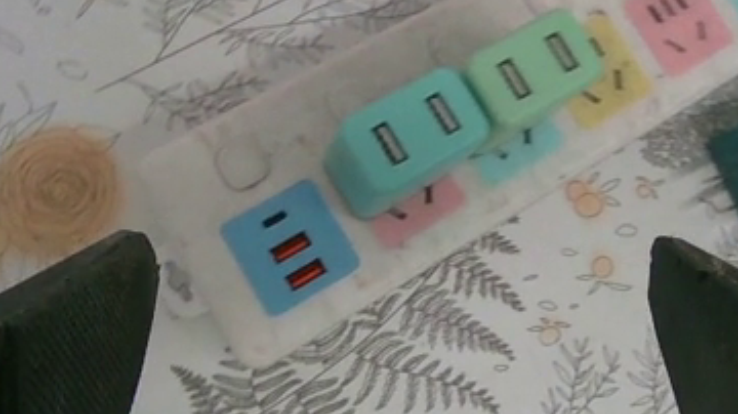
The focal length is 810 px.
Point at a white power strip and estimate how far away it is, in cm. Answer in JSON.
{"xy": [265, 146], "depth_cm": 26.4}
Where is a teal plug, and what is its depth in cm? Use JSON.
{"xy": [411, 136], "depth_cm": 22.6}
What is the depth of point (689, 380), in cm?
12.7
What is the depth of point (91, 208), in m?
0.278
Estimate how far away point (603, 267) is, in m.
0.308
